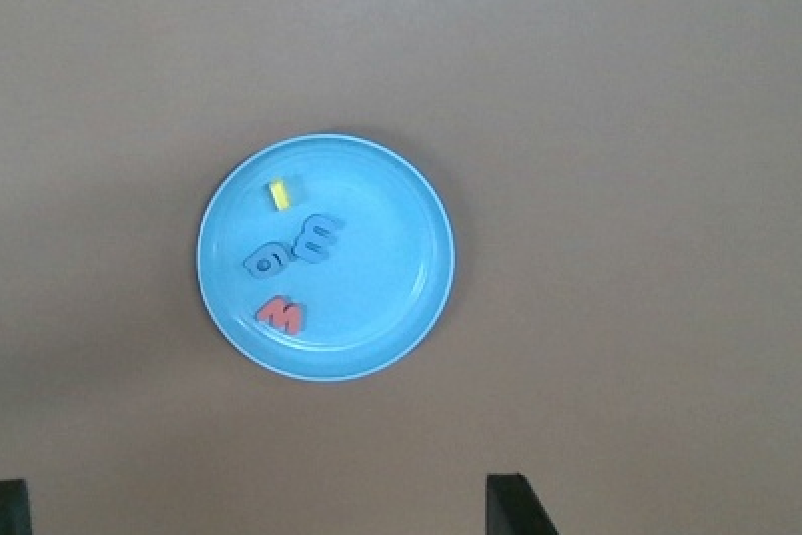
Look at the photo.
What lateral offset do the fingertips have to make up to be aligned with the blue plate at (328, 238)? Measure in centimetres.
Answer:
Best guess: 2.8 centimetres to the right.
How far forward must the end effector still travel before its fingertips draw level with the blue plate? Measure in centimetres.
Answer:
About 44.7 centimetres along the axis.
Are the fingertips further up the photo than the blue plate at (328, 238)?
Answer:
No.
